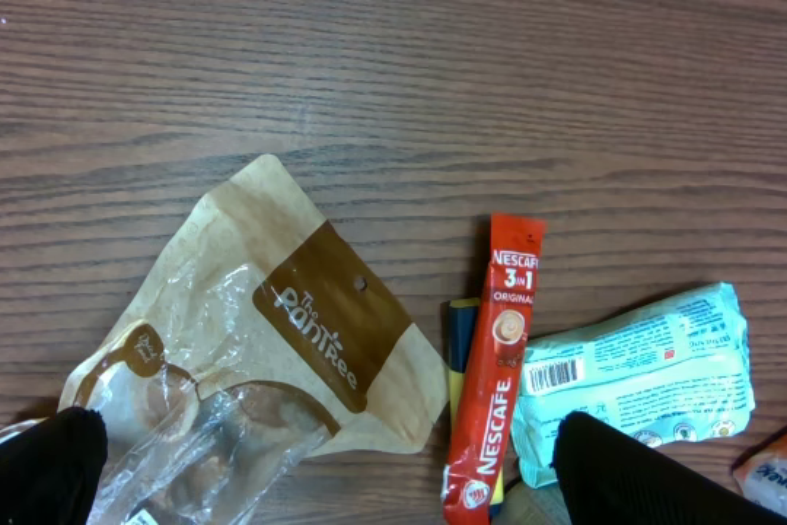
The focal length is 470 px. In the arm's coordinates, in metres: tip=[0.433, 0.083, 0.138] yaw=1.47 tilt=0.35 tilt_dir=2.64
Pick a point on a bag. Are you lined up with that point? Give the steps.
Bag: at (265, 365)
Where the gripper would land: (296, 315)
Offset right in the picture ≈ -0.013 m
Offset up in the picture ≈ -0.022 m
Picture right, in the arm's axes = (cos(yaw), sin(yaw)) = (cos(1.47), sin(1.47)) = (0.101, 0.995)
Picture up, in the arm's axes = (-sin(yaw), cos(yaw)) = (-0.995, 0.101)
Move = offset right × picture right + offset up × picture up = -0.013 × (0.101, 0.995) + (-0.022) × (-0.995, 0.101) = (0.021, -0.015) m
New position = tip + move = (0.433, 0.083) + (0.021, -0.015) = (0.454, 0.068) m
Length of the move = √(0.021² + (-0.015)²) = 0.026 m
Lined up (within 0.02 m)? 0.026 ≥ 0.02, so no
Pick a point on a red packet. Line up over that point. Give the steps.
Red packet: at (496, 362)
Where the gripper would land: (296, 315)
Offset right in the picture ≈ 0.096 m
Offset up in the picture ≈ -0.026 m
Picture right, in the arm's axes = (cos(yaw), sin(yaw)) = (cos(1.47), sin(1.47)) = (0.101, 0.995)
Picture up, in the arm's axes = (-sin(yaw), cos(yaw)) = (-0.995, 0.101)
Move = offset right × picture right + offset up × picture up = 0.096 × (0.101, 0.995) + (-0.026) × (-0.995, 0.101) = (0.036, 0.093) m
New position = tip + move = (0.433, 0.083) + (0.036, 0.093) = (0.469, 0.176) m
Length of the move = √(0.036² + 0.093²) = 0.100 m
Lined up before the move (within 0.02 m)? 0.100 ≥ 0.02, so no
